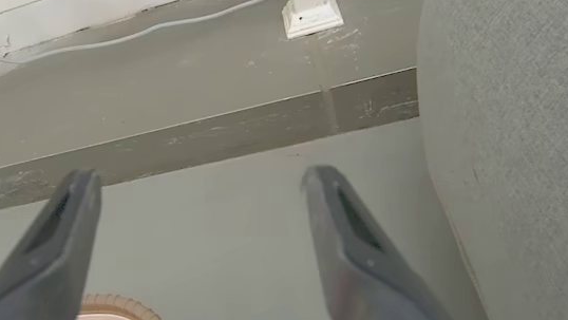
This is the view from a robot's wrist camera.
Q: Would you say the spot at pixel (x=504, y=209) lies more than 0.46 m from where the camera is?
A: Nope.
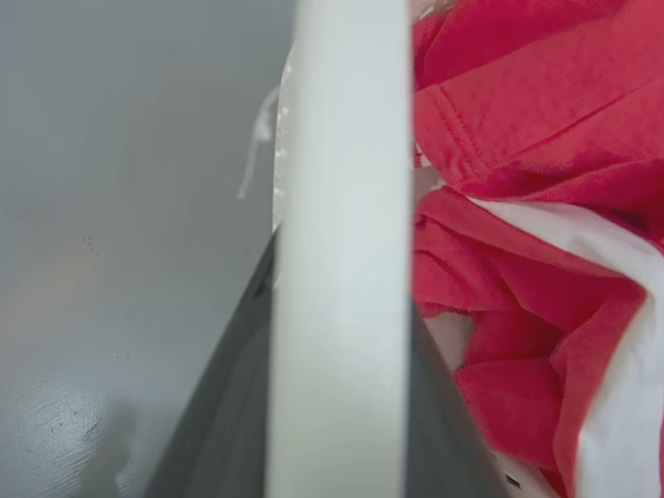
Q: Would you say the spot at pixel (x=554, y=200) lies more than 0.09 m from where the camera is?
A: Yep.
